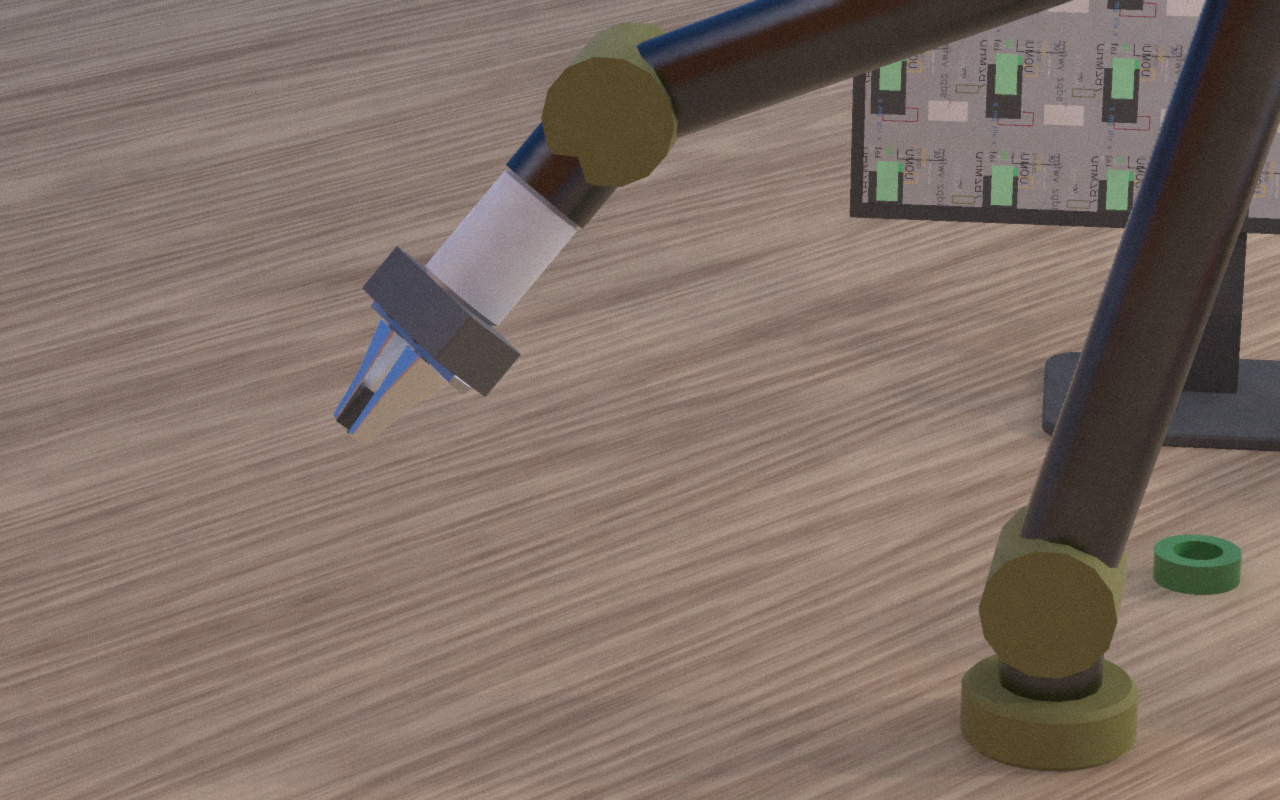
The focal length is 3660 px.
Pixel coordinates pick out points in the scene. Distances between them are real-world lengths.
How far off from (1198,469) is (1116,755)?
1.577ft

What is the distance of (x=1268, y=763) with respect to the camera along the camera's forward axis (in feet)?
6.767

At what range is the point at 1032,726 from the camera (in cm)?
204.0

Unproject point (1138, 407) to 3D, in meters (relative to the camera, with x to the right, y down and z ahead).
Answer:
(0.271, 0.004, 1.990)

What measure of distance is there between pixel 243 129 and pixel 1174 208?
1505mm

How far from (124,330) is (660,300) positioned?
16.28 inches

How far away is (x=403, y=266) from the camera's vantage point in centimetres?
211.9

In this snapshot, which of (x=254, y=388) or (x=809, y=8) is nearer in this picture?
(x=809, y=8)

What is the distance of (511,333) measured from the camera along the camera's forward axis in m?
2.766

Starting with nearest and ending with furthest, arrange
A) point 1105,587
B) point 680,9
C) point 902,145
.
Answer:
point 1105,587 < point 902,145 < point 680,9

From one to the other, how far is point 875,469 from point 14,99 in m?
1.209

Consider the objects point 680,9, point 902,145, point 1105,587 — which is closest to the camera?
point 1105,587

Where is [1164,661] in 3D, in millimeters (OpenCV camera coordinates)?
(315, 157, 2195)

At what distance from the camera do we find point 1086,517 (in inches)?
79.31

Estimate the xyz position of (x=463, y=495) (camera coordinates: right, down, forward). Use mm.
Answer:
(-118, 64, 2448)

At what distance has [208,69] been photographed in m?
3.502

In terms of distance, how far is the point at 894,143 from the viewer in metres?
2.574

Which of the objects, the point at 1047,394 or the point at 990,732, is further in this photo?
the point at 1047,394

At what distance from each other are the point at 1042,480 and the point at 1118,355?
0.301 ft

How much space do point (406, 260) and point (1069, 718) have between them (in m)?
0.462

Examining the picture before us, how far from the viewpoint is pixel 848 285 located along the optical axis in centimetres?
288.1

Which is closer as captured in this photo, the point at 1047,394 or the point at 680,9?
the point at 1047,394

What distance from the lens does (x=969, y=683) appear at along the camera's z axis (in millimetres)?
2079
